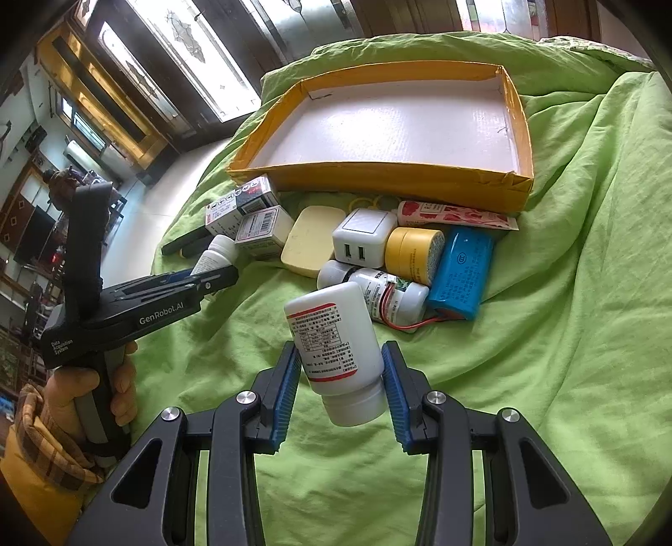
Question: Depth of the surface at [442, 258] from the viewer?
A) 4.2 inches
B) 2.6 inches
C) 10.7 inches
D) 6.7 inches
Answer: D

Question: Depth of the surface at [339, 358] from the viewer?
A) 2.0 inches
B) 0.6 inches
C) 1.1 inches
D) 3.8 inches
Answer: D

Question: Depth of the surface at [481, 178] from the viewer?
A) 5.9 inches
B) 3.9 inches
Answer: A

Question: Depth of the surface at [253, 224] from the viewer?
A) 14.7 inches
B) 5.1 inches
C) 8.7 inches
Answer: C

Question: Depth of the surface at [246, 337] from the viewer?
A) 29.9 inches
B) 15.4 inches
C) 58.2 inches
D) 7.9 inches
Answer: D

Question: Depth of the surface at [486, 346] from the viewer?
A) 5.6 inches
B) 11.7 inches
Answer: A

